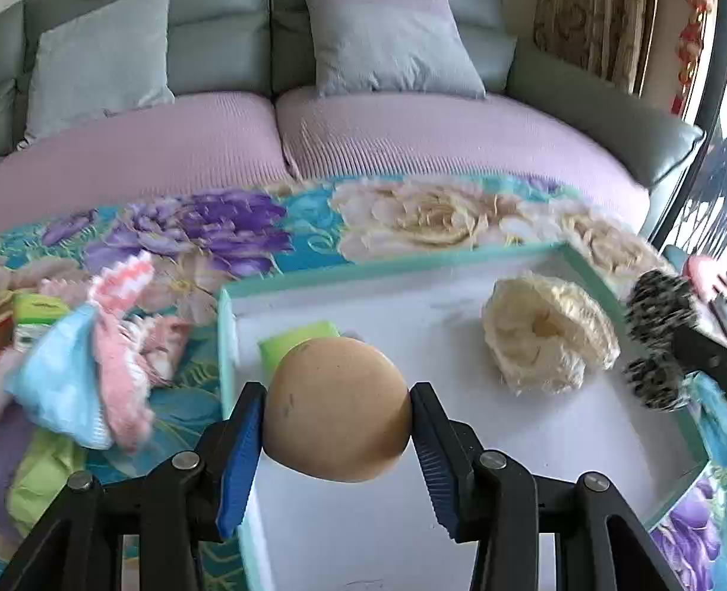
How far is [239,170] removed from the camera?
0.435m

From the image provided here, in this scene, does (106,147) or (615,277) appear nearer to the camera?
(615,277)

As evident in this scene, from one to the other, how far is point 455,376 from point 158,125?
2.028ft

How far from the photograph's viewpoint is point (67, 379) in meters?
0.130

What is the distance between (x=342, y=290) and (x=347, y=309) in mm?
14

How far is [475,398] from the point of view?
21.1cm

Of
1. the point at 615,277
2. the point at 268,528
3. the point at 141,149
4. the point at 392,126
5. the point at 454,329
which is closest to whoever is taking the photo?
the point at 268,528

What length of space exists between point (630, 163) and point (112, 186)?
3.288 feet

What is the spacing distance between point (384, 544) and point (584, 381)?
0.176m

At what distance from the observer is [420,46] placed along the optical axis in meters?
0.681

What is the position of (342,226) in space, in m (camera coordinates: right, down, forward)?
(-0.019, -0.063, 0.329)

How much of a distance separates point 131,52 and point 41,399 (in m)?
0.832

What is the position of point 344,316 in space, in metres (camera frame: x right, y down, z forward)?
(-0.013, 0.014, 0.248)

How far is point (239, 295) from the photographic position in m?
0.228

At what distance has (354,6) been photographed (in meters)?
0.644

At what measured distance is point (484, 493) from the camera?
72 millimetres

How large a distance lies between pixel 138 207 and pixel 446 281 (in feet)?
1.073

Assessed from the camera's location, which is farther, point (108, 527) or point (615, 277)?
point (615, 277)

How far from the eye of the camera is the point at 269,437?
10.4 centimetres

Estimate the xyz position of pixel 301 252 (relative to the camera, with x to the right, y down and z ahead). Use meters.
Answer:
(-0.051, -0.036, 0.297)

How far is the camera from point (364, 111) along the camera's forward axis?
60.0 cm

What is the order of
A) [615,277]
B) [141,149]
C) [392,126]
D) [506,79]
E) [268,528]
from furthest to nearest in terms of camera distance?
[506,79], [392,126], [141,149], [615,277], [268,528]

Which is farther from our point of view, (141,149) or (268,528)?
(141,149)
